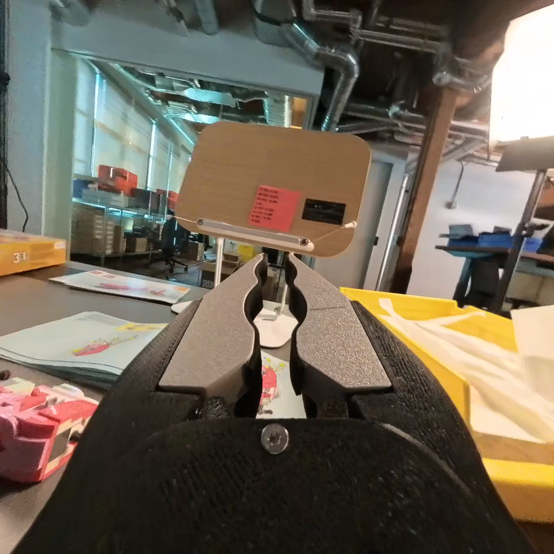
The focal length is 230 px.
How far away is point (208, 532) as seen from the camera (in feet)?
0.126

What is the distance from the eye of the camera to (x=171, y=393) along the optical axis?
6.3 centimetres

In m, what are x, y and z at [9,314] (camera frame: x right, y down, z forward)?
(-0.351, 0.049, 0.305)

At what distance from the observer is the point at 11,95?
2461mm

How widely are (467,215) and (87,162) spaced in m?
6.660

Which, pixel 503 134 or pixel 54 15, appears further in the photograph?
pixel 54 15

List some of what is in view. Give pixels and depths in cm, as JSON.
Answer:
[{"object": "yellow bin", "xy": [419, 308], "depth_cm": 41.1}, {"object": "pink brick model", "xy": [36, 425], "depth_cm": 13.1}, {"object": "wooden book stand", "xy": [269, 168], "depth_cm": 43.5}]

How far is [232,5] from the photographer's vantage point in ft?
7.810

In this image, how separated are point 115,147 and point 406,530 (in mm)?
5505

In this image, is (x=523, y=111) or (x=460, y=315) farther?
(x=523, y=111)

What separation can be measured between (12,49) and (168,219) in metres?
2.164

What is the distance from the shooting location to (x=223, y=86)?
10.466 feet

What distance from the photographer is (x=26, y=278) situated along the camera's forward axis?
1.441 feet

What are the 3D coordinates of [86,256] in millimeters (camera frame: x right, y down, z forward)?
(-2788, -306, 3400)

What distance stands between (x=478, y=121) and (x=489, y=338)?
3.629m

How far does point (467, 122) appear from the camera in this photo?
2666mm

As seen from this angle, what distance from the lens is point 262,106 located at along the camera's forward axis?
3.945m

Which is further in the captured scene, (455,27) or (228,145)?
(455,27)
